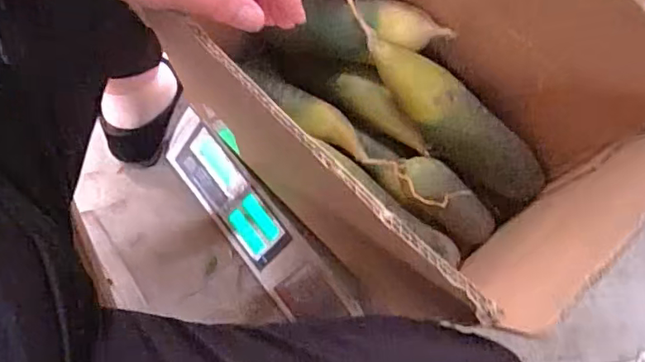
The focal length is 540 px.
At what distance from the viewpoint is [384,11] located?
487mm

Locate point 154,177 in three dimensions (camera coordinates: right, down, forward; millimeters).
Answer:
(-220, -5, 708)

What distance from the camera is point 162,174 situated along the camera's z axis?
708 mm

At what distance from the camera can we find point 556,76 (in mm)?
434

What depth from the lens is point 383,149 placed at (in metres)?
0.523

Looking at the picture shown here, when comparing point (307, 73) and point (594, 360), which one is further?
point (594, 360)

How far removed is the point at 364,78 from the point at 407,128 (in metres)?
0.062

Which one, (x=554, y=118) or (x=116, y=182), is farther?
(x=116, y=182)

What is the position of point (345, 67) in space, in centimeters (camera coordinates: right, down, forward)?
(2.1, -10.7, 51.5)

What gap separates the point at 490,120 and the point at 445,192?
0.247 ft

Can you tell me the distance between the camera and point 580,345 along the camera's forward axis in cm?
67.0

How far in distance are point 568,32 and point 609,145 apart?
10.0 centimetres

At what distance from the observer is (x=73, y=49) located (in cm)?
49.2

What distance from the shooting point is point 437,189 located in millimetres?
499

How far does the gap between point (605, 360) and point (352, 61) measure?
49.1 centimetres

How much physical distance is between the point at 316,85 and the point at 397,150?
100 mm

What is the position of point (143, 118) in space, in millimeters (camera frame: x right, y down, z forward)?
(-208, -72, 630)

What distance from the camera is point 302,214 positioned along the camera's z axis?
1.906ft

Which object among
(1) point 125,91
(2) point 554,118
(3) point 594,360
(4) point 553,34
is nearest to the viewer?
(4) point 553,34

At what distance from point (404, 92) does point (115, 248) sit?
426 mm

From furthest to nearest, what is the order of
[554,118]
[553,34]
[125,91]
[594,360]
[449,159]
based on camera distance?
[594,360]
[125,91]
[449,159]
[554,118]
[553,34]

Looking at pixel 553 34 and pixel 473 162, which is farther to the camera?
pixel 473 162

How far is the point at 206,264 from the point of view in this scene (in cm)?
68.5
